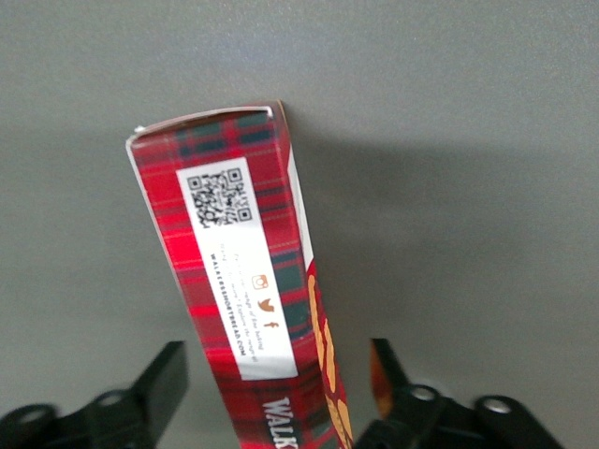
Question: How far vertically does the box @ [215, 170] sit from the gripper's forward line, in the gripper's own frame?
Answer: 78 millimetres up

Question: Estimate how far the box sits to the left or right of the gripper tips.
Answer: 12 millimetres left

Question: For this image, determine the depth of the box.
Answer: 100 millimetres

